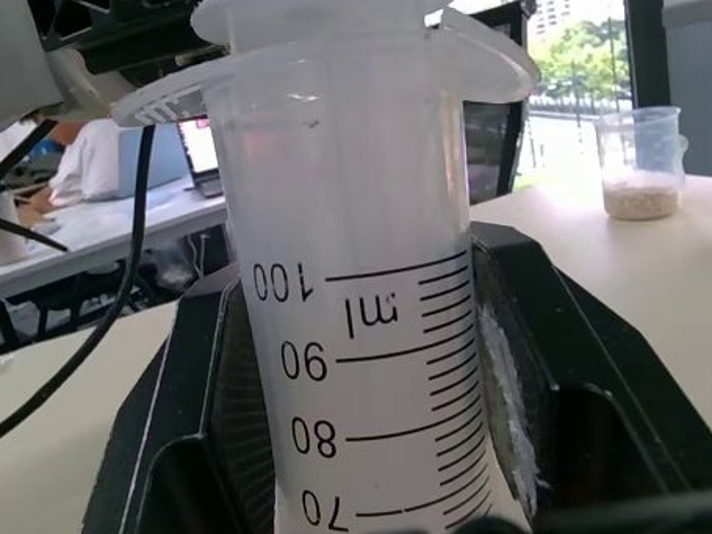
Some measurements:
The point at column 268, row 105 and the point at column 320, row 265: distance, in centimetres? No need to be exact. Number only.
2
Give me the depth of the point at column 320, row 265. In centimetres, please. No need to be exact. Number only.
7
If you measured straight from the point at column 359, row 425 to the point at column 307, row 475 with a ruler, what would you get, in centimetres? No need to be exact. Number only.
1
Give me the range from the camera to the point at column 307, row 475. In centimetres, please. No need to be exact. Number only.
8
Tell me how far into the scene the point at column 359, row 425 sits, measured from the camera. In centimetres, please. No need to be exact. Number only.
8
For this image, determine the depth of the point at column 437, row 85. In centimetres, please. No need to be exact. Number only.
7
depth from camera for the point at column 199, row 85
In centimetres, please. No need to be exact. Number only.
7
